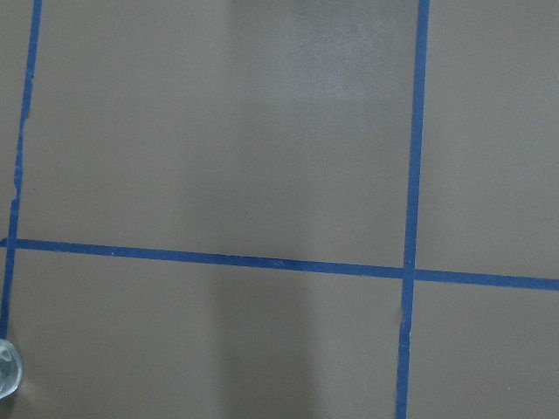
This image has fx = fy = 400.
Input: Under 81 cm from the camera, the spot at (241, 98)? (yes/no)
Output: Yes
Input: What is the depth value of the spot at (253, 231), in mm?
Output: About 392 mm
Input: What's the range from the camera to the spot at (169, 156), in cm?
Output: About 40.5 cm
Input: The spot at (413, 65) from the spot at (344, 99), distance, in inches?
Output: About 2.8 in
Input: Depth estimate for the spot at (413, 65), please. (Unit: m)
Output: About 0.382 m
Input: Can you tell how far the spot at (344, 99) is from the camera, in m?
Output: About 0.388 m
